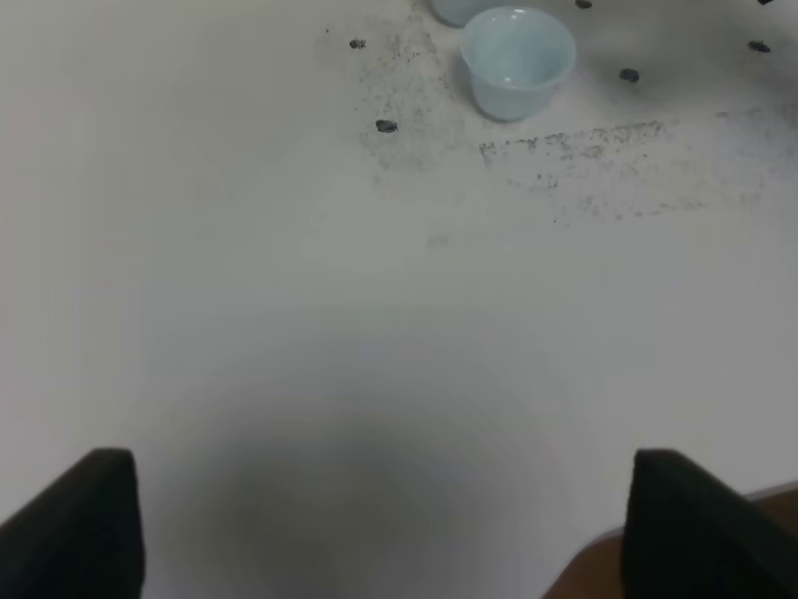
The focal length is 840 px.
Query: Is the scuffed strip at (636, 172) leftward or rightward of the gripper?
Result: right
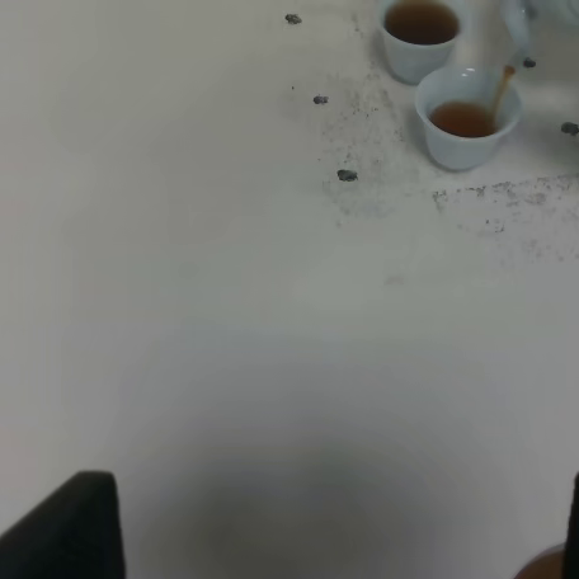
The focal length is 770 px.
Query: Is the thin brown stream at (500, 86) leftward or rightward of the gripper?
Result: right
